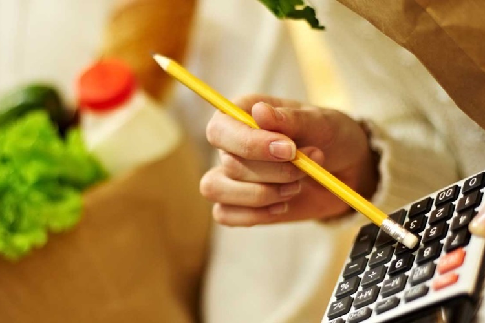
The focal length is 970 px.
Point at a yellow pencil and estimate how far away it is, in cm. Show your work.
Position in the image: (299, 156)
Edge pixels: (155, 53), (417, 244)
Size in the image = √((417 - 155)² + (244 - 53)²) = 324 px
Actual size ≈ 16.1 cm
Depth = focal length · actual size / size in the image = 970 · 16.1 / 324 = 48.2 cm
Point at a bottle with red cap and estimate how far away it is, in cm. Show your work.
Position in the image: (123, 119)
Edge pixels: (89, 67), (150, 161)
Size in the image = √((150 - 89)² + (161 - 67)²) = 112 px
Actual size ≈ 9.2 cm
Depth = focal length · actual size / size in the image = 970 · 9.2 / 112 = 79.7 cm
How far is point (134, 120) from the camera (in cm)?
78.6
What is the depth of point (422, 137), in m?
0.559
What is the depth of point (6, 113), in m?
0.847
